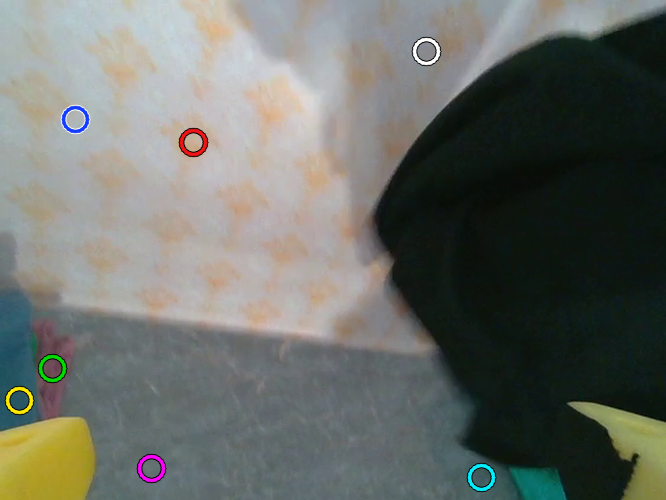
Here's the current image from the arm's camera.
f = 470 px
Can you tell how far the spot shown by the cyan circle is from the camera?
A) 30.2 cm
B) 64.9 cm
B
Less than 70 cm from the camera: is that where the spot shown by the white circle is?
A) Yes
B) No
A
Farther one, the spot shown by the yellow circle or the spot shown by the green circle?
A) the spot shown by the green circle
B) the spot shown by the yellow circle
A
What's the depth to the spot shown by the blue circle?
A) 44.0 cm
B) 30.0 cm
A
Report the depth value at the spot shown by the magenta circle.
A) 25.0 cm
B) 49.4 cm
B
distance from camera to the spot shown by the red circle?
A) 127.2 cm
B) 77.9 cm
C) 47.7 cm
C
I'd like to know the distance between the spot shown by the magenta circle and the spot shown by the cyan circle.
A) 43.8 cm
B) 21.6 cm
A
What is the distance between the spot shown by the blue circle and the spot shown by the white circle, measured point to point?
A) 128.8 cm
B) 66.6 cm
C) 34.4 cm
C
